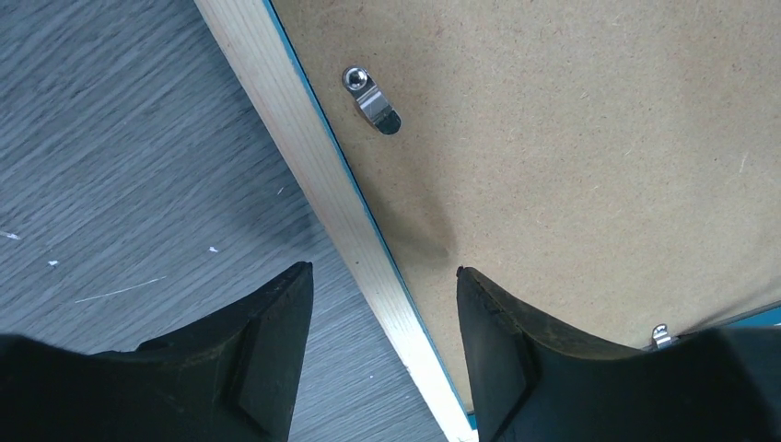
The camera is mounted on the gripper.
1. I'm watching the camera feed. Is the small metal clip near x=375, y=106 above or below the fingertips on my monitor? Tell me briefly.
The small metal clip near x=375, y=106 appears above the fingertips in the image.
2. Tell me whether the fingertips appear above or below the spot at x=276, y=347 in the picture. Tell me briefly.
The fingertips appear above the spot at x=276, y=347 in the picture.
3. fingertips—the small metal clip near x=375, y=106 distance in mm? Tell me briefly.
Around 60 millimeters to the small metal clip near x=375, y=106.
